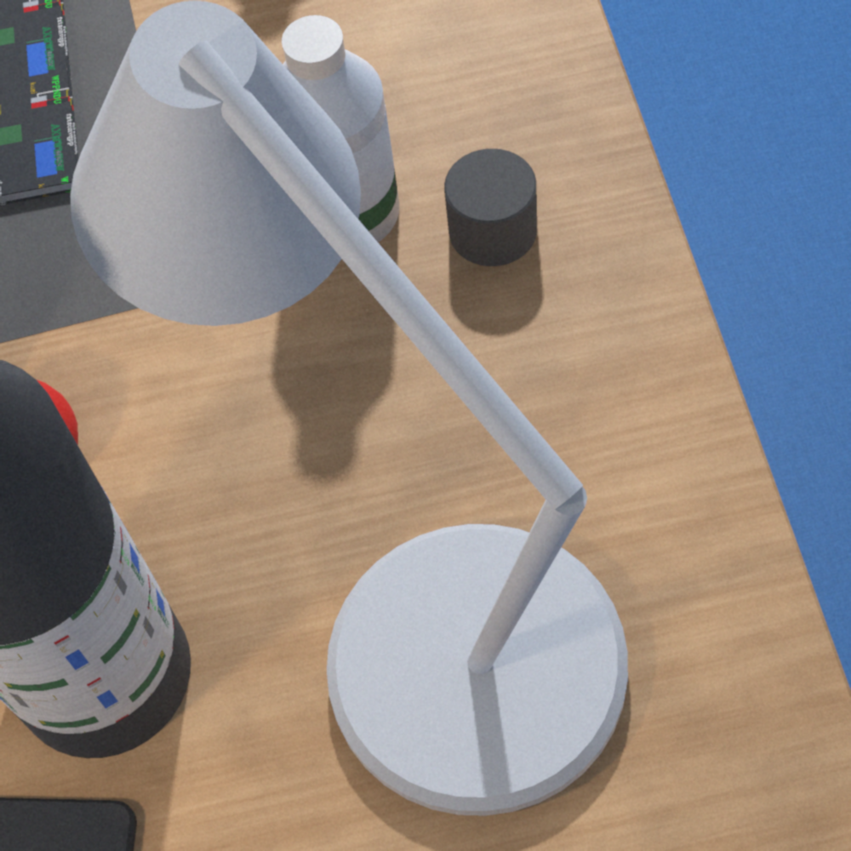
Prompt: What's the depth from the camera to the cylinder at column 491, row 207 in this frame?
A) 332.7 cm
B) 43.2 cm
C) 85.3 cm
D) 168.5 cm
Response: C)

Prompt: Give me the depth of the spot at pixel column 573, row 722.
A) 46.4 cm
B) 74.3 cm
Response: B)

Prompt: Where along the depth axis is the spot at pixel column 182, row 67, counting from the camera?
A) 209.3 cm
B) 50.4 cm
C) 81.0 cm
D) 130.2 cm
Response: B)

